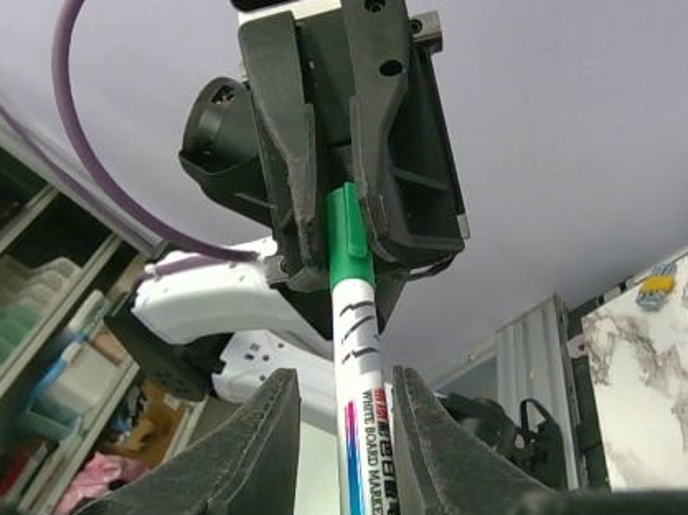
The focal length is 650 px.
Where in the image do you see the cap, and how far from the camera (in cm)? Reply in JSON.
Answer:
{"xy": [345, 231], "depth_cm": 16.0}

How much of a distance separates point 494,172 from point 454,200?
49.7 centimetres

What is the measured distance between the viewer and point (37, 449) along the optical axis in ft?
6.72

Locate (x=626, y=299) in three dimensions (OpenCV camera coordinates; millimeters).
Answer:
(305, 45, 683)

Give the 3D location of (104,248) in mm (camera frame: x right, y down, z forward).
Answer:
(-946, -34, 2610)

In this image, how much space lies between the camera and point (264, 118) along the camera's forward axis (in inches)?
8.54

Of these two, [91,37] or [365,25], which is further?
[91,37]

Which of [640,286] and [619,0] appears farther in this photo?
[640,286]

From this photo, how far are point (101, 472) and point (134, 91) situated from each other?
1648 millimetres

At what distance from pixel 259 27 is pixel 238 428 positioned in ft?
0.57

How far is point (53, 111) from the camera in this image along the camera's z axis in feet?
2.45

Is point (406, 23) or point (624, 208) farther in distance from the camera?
point (624, 208)

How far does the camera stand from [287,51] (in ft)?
0.75

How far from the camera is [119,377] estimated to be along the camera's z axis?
7.506ft

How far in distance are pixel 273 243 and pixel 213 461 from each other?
35.3cm

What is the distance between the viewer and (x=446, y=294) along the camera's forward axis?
2.686 feet

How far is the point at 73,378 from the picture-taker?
2.18 meters

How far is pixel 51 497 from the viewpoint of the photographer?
1.95m
